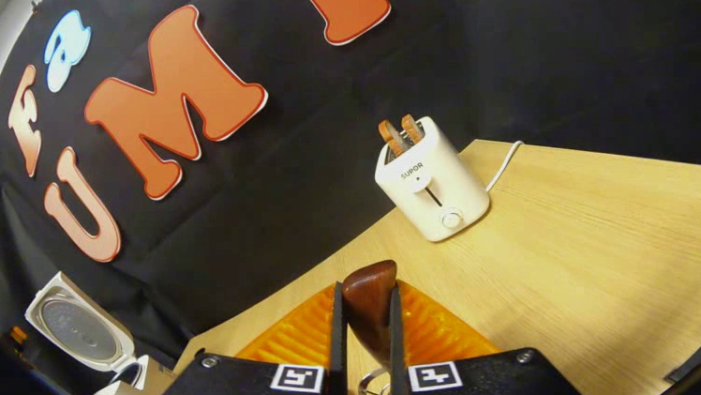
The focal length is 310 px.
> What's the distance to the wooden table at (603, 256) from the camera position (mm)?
229
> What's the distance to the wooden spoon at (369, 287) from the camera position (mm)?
129
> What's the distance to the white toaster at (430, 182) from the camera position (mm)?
415
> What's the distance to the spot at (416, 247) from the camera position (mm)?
499
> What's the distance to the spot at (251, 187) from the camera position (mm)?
591
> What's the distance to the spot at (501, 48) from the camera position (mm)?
506
